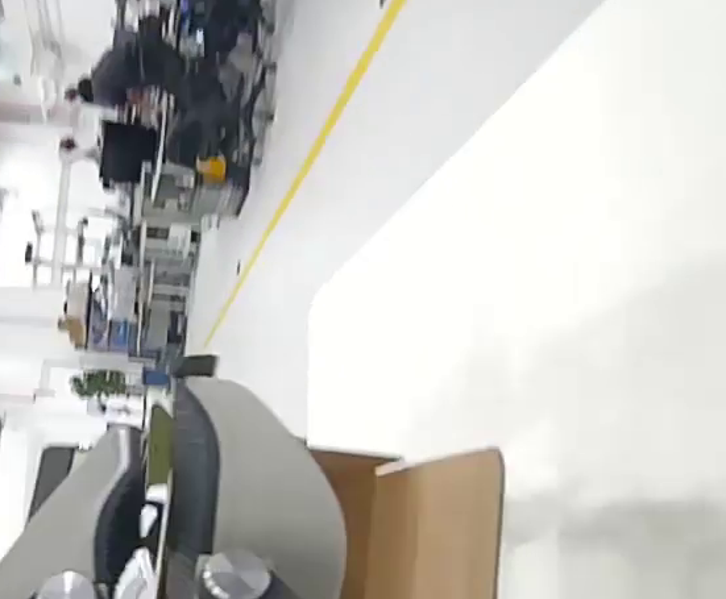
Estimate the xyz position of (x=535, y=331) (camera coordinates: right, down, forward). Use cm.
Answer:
(9.4, 1.8, 39.3)

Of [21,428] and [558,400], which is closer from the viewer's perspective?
[558,400]

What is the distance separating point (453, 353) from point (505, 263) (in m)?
0.076

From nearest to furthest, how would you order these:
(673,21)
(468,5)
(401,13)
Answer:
(673,21) → (468,5) → (401,13)

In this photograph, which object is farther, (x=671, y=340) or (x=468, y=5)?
(x=468, y=5)

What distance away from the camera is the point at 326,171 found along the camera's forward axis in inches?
102.72

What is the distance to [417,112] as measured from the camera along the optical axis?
1932 millimetres

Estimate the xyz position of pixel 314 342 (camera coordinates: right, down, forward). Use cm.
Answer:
(-6.1, 4.9, 79.2)

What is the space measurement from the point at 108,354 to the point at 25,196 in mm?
2197

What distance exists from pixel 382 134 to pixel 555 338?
1829mm

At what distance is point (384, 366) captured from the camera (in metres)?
0.583

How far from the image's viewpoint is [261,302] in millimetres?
3305

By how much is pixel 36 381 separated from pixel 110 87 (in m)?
3.341

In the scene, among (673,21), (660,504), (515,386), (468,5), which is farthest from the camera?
(468,5)

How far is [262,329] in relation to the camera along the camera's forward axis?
3.183 m

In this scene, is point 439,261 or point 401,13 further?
point 401,13

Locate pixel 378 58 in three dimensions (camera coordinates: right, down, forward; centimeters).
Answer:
(3.0, -77.2, 225.1)

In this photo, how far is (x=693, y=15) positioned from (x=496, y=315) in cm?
17.8

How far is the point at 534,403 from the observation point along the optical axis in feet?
1.257

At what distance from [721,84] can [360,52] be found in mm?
2179

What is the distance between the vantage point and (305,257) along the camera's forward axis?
2.696 metres

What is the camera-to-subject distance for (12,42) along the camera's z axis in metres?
5.861

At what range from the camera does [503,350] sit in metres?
0.419
